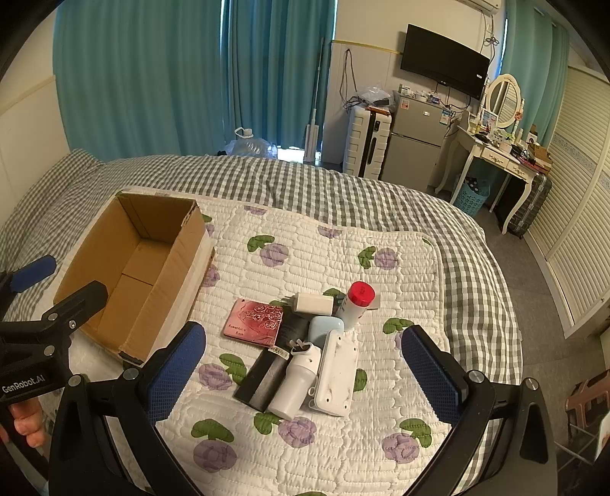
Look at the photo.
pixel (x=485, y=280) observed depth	31.3 centimeters.
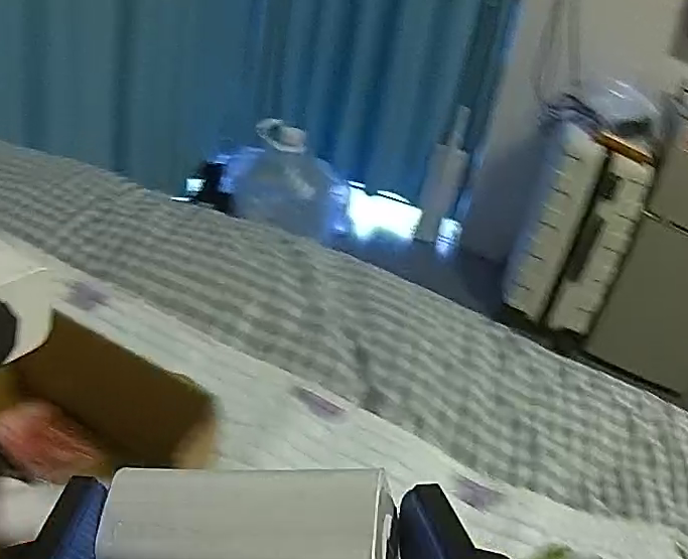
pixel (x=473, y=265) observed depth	224.9 centimeters.
